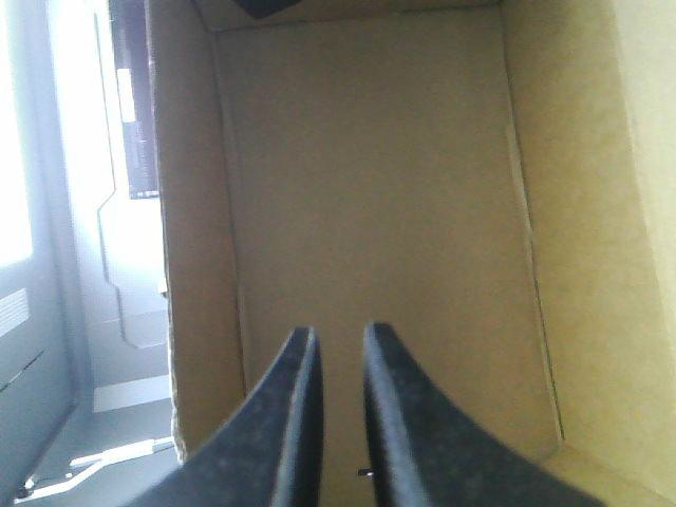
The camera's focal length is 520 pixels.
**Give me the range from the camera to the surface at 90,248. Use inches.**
Depth: 156.6 inches.

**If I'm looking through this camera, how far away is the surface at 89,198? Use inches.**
Somewhere near 155.6 inches.

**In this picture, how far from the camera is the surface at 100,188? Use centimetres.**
I'd estimate 396.7 centimetres.

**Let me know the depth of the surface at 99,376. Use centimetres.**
Roughly 412.5 centimetres.

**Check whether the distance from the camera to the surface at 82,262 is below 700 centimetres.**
Yep.

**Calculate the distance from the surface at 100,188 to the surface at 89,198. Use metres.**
Estimated: 0.109 metres.

